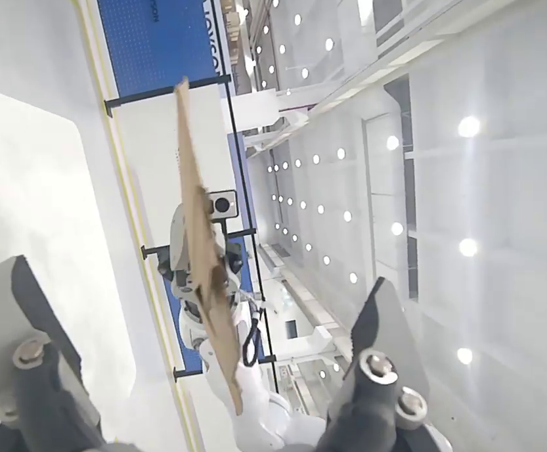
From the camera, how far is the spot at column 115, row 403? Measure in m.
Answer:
~0.540 m.
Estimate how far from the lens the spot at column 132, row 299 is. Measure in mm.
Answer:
~2503 mm.
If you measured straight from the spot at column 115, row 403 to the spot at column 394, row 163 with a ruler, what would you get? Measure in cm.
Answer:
~551.5 cm.
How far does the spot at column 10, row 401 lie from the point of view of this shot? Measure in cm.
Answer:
~6.0 cm.
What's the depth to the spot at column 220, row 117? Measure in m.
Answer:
~3.009 m.
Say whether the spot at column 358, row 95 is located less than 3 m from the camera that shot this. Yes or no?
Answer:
No.
